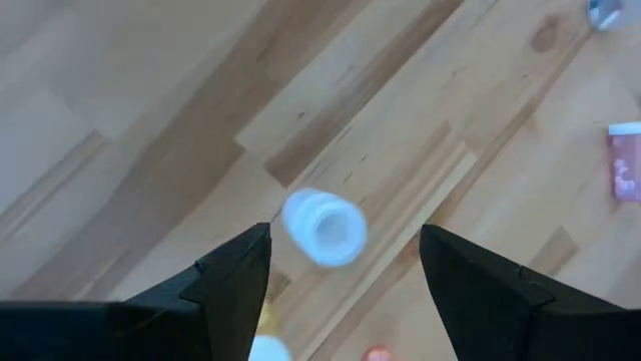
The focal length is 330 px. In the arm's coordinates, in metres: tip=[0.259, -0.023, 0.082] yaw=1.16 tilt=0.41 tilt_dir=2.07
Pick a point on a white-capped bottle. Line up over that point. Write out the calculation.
White-capped bottle: at (325, 228)
Going straight down, the gripper lands at: (325, 224)
Gap right in the picture ≈ 0.000 m
Gap up in the picture ≈ -0.002 m
Picture right, in the arm's axes = (cos(yaw), sin(yaw)) = (cos(1.16), sin(1.16)) = (0.399, 0.917)
Picture up, in the arm's axes = (-sin(yaw), cos(yaw)) = (-0.917, 0.399)
Move = gap right * picture right + gap up * picture up = 0.000 * (0.399, 0.917) + (-0.002) * (-0.917, 0.399) = (0.002, -0.001) m
Target = tip + move = (0.259, -0.023) + (0.002, -0.001) = (0.261, -0.024) m
Length of the move = sqrt(0.002^2 + (-0.001)^2) = 0.002 m
Already lined up (within 0.02 m)? 0.002 < 0.02, so yes
